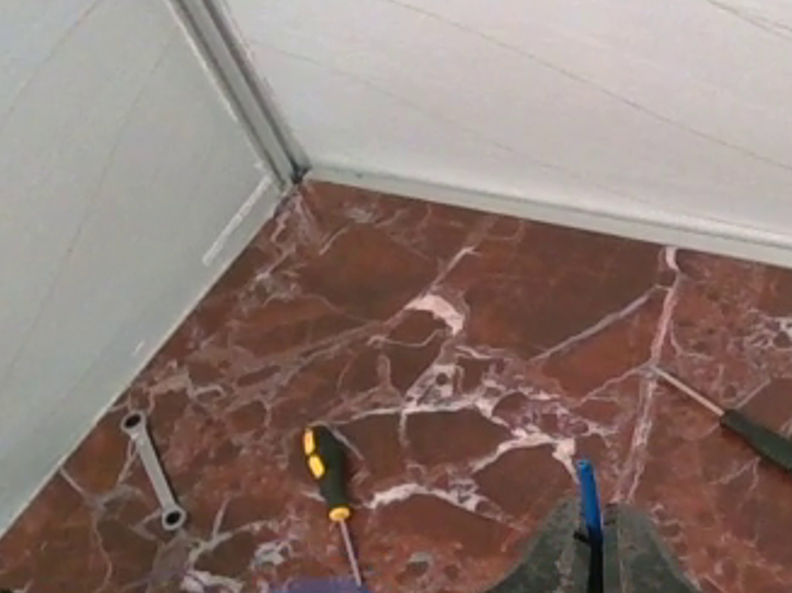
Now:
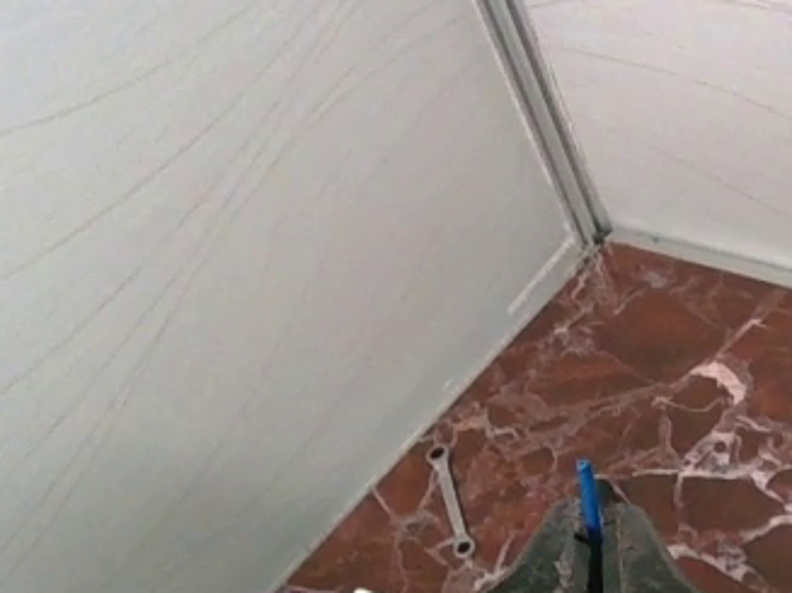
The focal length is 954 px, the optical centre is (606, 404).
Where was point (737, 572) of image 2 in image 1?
[470, 502]
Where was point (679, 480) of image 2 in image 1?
[402, 418]
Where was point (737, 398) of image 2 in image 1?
[455, 328]
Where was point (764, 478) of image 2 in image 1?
[489, 405]
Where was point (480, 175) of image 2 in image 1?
[148, 110]
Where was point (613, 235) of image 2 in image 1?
[312, 173]
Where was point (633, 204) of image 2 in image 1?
[329, 138]
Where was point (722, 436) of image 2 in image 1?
[444, 368]
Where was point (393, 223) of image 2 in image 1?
[46, 167]
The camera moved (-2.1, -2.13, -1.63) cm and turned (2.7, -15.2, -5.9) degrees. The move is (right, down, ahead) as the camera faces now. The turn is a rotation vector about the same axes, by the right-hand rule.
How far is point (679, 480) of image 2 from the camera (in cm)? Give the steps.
In image 1: (402, 418)
Lens distortion: small
Corrected for the turn = (402, 418) rotated by (-2.7, 15.2, 5.9) degrees = (655, 455)
Parallax in y = 455 − 480 = -25 px
Pixels from centre = 455 − 404 = 51 px
Depth = (focal length × move down − pixels from centre × move ahead) / parallax = (954 × (-2.13) − 51 × (-1.63)) / (-25) = (-2032.02 − (-83.13)) / (-25) = -1948.89 / (-25) = 78.0 cm
